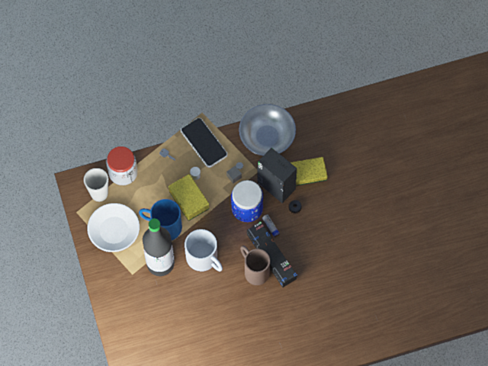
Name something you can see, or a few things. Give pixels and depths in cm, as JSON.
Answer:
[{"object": "cube", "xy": [234, 174], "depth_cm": 445.5}, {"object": "plate", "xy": [113, 227], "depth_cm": 442.7}]

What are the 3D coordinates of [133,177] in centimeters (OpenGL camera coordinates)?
(-30.5, 1.6, -446.0)

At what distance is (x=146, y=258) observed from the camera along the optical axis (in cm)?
430.0

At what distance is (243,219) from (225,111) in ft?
3.695

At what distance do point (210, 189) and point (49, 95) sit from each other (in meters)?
1.232

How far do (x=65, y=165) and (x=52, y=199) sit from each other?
12.7cm

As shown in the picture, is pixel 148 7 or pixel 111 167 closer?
pixel 111 167

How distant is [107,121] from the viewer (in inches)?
215.66

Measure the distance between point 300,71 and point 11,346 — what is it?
136.0 cm

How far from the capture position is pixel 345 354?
4.291 m

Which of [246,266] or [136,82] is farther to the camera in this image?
[136,82]

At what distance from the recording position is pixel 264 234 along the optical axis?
438.1cm

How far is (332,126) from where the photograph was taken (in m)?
4.543

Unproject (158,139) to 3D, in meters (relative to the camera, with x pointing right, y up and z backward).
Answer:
(-0.291, 0.146, -5.451)

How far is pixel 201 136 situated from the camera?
452.5 cm

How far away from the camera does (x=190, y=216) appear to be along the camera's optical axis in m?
4.409

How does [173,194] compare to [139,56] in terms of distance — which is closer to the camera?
[173,194]

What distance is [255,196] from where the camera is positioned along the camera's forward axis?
4349 millimetres
